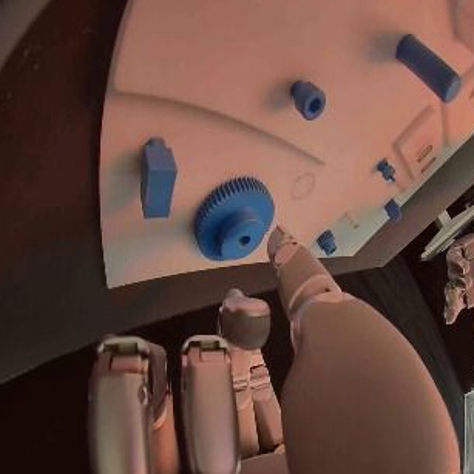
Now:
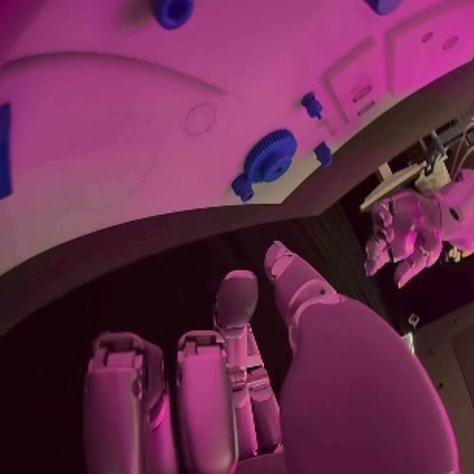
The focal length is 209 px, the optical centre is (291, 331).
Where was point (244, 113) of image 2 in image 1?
[334, 180]
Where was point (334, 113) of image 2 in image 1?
[403, 174]
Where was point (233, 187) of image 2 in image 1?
[319, 242]
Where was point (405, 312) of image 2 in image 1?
[471, 365]
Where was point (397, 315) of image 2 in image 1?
[463, 369]
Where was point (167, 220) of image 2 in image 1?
[262, 267]
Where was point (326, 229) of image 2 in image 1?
[390, 280]
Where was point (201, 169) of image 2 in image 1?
[297, 225]
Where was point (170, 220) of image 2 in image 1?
[265, 267]
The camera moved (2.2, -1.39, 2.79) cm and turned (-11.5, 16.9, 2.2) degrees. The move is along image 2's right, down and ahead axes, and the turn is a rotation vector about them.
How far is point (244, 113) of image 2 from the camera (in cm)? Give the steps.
Match in image 1: (334, 180)
Lens distortion: too large to triangulate
Depth by eye: about 12.2 cm
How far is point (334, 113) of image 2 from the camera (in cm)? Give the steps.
Match in image 1: (403, 174)
Lens distortion: too large to triangulate
Depth by eye: about 18.1 cm
